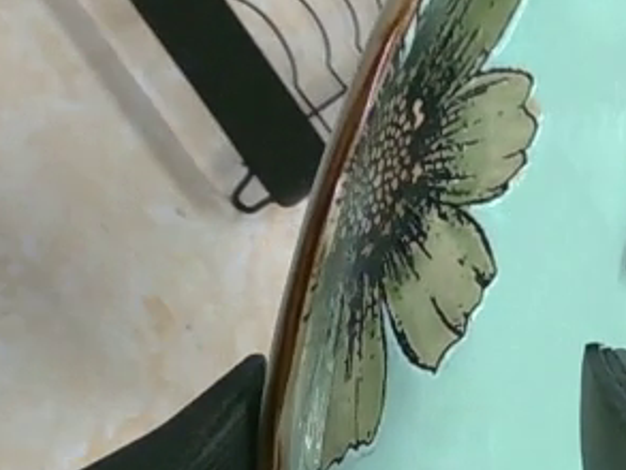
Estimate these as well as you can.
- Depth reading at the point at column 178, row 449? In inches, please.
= 4.1
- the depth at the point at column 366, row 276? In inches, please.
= 5.8
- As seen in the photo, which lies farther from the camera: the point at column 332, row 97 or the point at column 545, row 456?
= point at column 332, row 97
